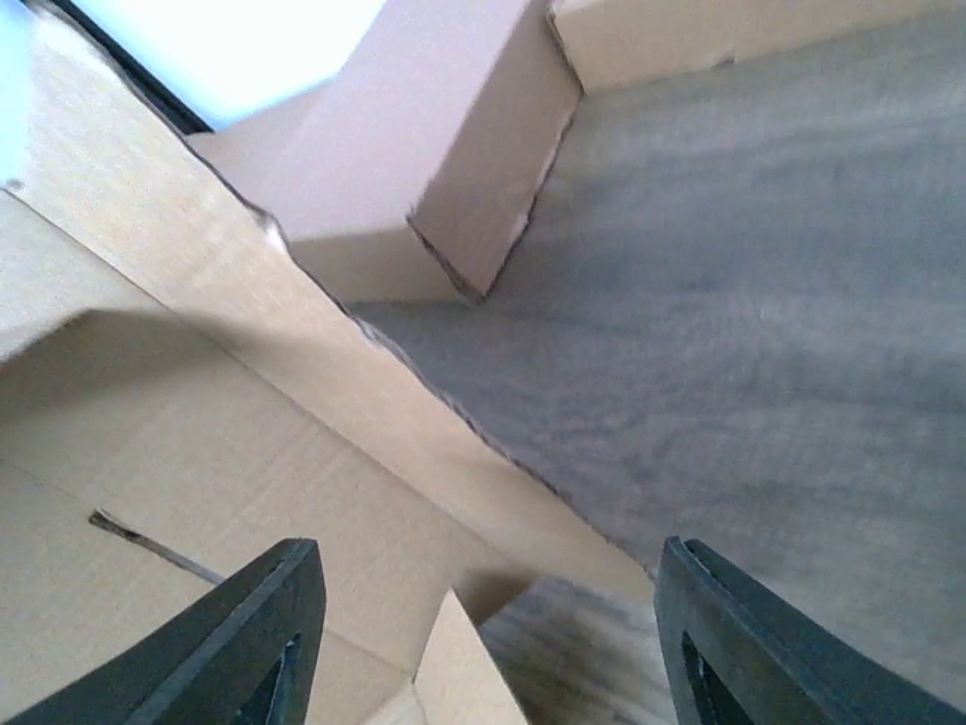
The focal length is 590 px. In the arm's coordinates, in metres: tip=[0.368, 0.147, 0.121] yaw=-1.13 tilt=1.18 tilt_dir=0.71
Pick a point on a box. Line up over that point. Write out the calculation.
Box: at (400, 172)
Spot straight below the gripper: (693, 684)
Offset right in the picture ≈ -0.080 m
Offset up in the picture ≈ 0.227 m
Picture right, in the arm's axes = (cos(yaw), sin(yaw)) = (cos(-1.13), sin(-1.13)) = (0.427, -0.904)
Picture up, in the arm's axes = (-sin(yaw), cos(yaw)) = (0.904, 0.427)
Move = offset right × picture right + offset up × picture up = -0.080 × (0.427, -0.904) + 0.227 × (0.904, 0.427) = (0.171, 0.169) m
New position = tip + move = (0.368, 0.147) + (0.171, 0.169) = (0.539, 0.316) m
Distance to move = √(0.171² + 0.169²) = 0.240 m
Lined up before the move (within 0.02 m)? 0.240 ≥ 0.02, so no
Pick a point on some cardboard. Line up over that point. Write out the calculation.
Cardboard: at (619, 44)
Spot straight below the gripper: (693, 684)
Offset right in the picture ≈ 0.033 m (measured in the arm's xy plane; from this camera angle, the point appears left of the landing spot)
Offset up in the picture ≈ 0.300 m
Picture right, in the arm's axes = (cos(yaw), sin(yaw)) = (cos(-1.13), sin(-1.13)) = (0.427, -0.904)
Picture up, in the arm's axes = (-sin(yaw), cos(yaw)) = (0.904, 0.427)
Move = offset right × picture right + offset up × picture up = 0.033 × (0.427, -0.904) + 0.300 × (0.904, 0.427) = (0.285, 0.098) m
New position = tip + move = (0.368, 0.147) + (0.285, 0.098) = (0.653, 0.245) m
Distance to move = √(0.285² + 0.098²) = 0.301 m
Lined up before the move (within 0.02 m)? 0.301 ≥ 0.02, so no
